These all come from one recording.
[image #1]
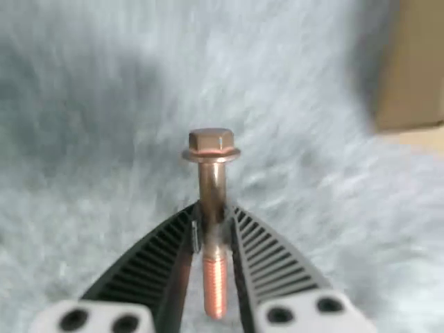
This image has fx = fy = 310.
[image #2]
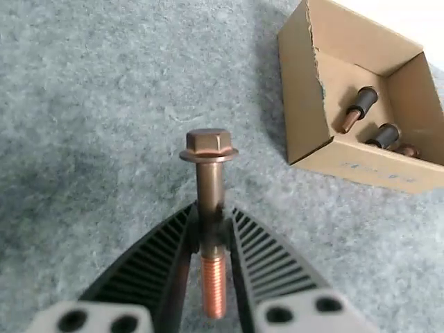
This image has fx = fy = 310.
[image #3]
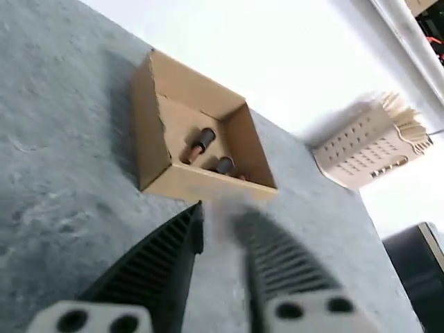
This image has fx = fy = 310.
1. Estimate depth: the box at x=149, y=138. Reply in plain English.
Close to 28.9 cm.
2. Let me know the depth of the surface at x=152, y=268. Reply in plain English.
Around 9.3 cm.
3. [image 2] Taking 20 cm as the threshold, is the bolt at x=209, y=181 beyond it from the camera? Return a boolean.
False
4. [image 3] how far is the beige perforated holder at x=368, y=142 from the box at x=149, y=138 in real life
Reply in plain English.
Somewhere around 48.0 cm.
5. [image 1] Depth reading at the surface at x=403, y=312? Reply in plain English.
About 18.6 cm.
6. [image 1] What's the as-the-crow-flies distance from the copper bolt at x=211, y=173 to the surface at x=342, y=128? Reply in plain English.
Estimated: 9.4 cm.
